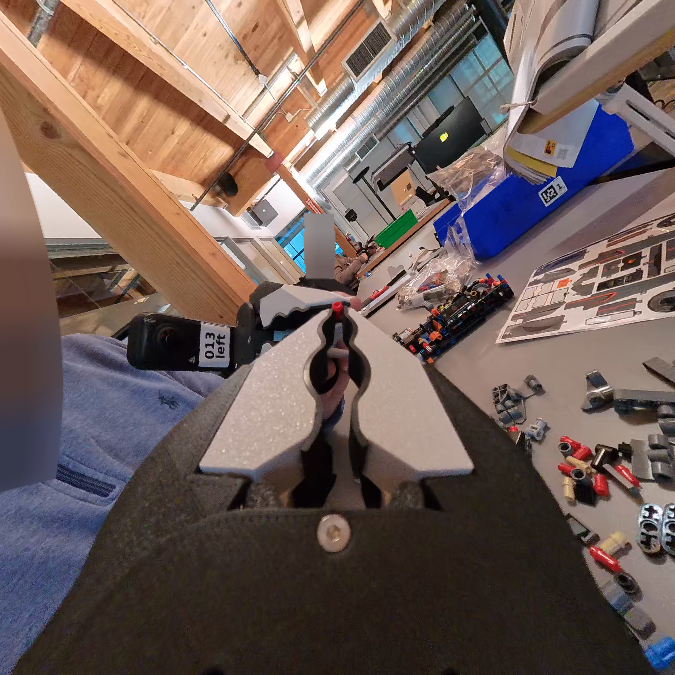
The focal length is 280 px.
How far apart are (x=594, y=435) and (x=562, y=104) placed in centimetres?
28.4

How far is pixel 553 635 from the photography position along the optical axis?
0.129 feet

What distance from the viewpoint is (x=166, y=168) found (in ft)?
12.653

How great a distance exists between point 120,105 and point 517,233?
150.90 inches

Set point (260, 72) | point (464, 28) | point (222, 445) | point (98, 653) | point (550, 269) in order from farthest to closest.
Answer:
point (464, 28) → point (260, 72) → point (550, 269) → point (222, 445) → point (98, 653)

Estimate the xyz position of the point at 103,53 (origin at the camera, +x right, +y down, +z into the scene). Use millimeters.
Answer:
(-1879, -2274, 2271)

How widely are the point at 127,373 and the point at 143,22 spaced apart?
11.600 ft

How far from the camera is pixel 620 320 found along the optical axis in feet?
0.760

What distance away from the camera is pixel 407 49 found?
439.4 centimetres

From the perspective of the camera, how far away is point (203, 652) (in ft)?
0.123

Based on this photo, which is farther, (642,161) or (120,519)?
(642,161)

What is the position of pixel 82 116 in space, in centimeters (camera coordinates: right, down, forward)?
(-66.8, -58.0, 74.2)

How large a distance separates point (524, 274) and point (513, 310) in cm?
9.8

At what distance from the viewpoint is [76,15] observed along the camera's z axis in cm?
197.3

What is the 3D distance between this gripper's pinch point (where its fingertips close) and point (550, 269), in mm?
349

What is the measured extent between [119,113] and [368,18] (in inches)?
132.10

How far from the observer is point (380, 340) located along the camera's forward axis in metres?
0.106

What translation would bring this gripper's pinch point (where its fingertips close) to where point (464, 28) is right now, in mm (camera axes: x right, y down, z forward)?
(2116, -5114, 4550)

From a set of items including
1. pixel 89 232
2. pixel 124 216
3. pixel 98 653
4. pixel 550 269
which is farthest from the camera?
pixel 89 232

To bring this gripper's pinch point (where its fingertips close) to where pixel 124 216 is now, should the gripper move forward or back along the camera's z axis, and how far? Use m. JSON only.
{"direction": "forward", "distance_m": 0.595}

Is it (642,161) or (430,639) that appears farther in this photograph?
(642,161)

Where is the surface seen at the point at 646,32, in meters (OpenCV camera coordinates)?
(0.196, -0.193, 0.179)

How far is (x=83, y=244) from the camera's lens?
2296mm

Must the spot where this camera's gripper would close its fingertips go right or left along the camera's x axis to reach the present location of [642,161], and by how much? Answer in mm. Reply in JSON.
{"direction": "right", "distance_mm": 446}

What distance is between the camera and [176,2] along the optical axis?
2374 mm

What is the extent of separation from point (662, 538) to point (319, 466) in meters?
0.298

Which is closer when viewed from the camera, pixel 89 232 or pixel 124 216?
pixel 124 216
